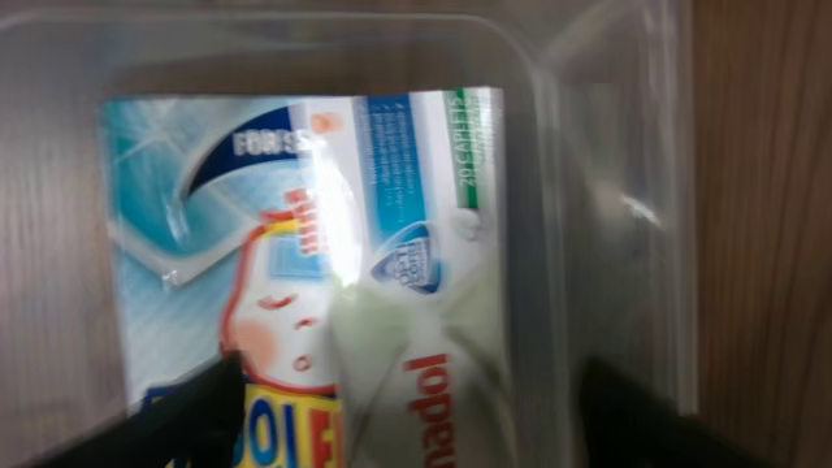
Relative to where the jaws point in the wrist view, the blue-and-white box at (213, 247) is 1.6 centimeters up.
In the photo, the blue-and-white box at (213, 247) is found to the left of the gripper.
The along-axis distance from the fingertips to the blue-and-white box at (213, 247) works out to 3.8 centimeters.
